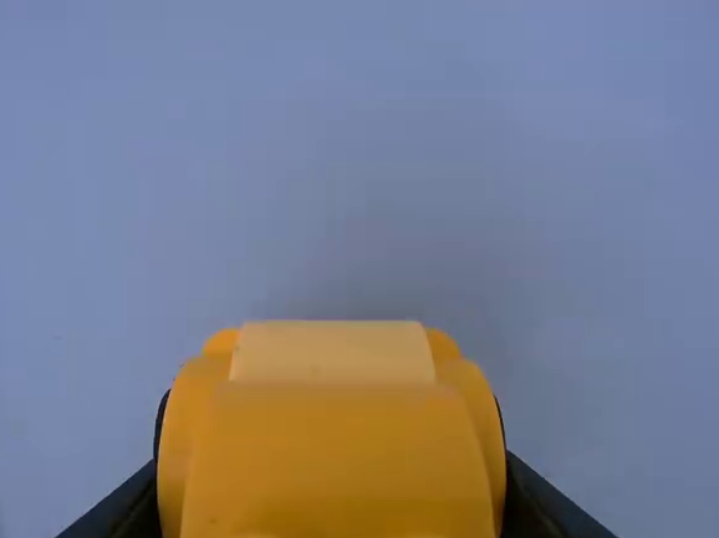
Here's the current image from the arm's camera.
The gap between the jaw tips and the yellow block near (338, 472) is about three centimetres.
